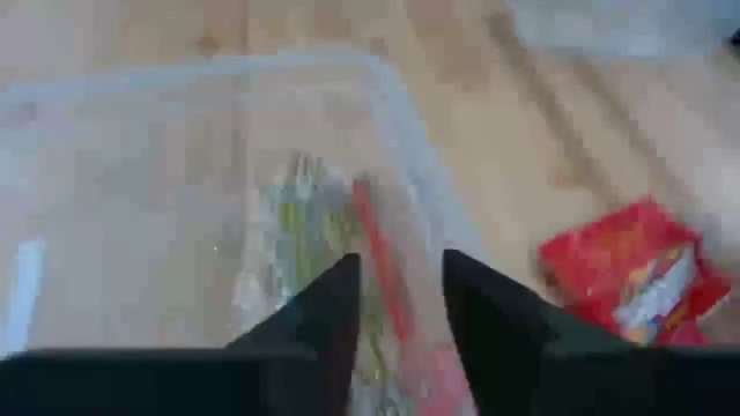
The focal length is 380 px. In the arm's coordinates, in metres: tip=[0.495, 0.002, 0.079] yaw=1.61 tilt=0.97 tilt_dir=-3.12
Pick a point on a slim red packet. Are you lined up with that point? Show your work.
Slim red packet: pixel (387, 268)
Going straight down, the gripper lands at: (386, 349)
Offset right in the picture ≈ 0.002 m
Offset up in the picture ≈ 0.042 m
Picture right, in the arm's axes = (cos(yaw), sin(yaw)) = (cos(1.61), sin(1.61)) = (-0.039, 0.999)
Picture up, in the arm's axes = (-sin(yaw), cos(yaw)) = (-0.999, -0.039)
Move = offset right * picture right + offset up * picture up = 0.002 * (-0.039, 0.999) + 0.042 * (-0.999, -0.039) = (-0.042, 0.000) m
New position = tip + move = (0.495, 0.002) + (-0.042, 0.000) = (0.453, 0.002) m
Length of the move = sqrt((-0.042)^2 + 0.000^2) = 0.042 m
Lined up (within 0.02 m)? 0.042 >= 0.02, so no
